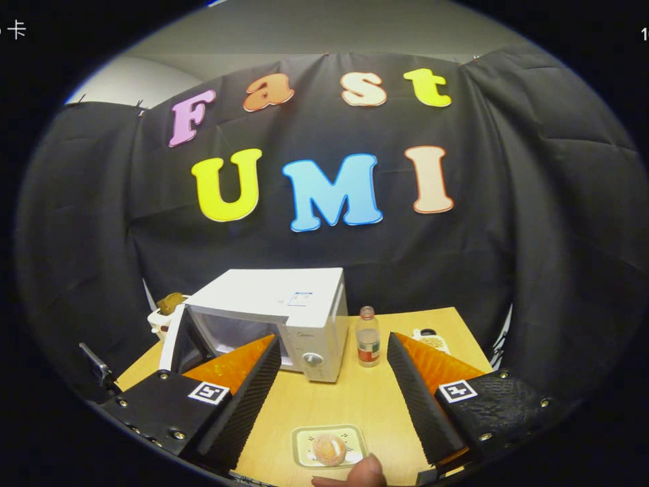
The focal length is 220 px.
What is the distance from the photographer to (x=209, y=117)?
700 millimetres

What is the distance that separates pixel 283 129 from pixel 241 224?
1.466ft

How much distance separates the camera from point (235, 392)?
0.07 metres

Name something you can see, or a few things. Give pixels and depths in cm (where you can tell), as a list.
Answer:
- table [340,406]: 35.2 cm
- food [328,448]

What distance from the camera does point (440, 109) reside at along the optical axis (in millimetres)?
609

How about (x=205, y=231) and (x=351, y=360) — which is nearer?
(x=351, y=360)

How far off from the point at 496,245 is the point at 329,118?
2.714 ft

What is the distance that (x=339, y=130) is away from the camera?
0.69m

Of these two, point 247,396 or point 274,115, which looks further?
point 274,115

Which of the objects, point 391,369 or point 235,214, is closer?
point 391,369

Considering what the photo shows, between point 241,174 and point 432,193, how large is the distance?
0.71 meters

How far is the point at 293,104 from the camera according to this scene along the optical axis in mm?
680

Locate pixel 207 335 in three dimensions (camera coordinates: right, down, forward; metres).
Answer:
(-0.345, 0.298, 0.509)

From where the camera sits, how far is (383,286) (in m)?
0.76

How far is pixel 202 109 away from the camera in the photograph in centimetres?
68.5

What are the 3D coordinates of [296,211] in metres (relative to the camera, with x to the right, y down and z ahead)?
(-0.099, -0.129, 0.752)

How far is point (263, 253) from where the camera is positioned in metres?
0.80

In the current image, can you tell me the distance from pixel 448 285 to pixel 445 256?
0.422 ft
